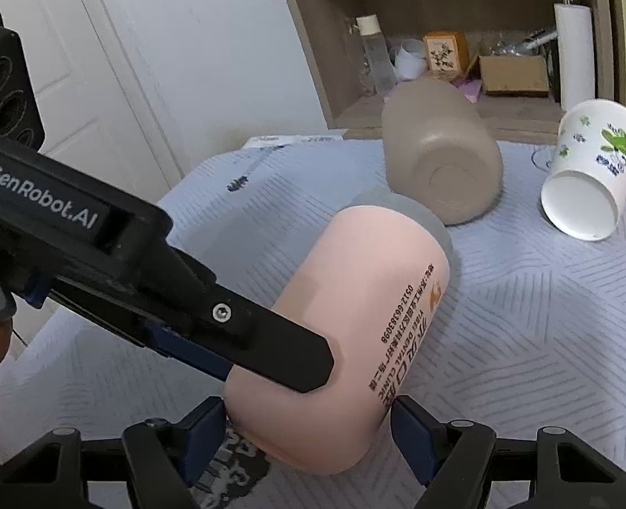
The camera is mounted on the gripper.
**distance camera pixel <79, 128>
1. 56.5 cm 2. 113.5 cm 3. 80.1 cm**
2

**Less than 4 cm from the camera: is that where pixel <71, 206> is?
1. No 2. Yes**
1

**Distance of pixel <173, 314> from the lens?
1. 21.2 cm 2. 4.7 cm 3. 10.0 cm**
3

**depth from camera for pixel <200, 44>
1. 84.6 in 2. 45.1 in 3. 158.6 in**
2

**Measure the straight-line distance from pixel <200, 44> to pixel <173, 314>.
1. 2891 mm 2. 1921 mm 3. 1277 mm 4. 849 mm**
3

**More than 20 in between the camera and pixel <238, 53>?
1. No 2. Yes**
2

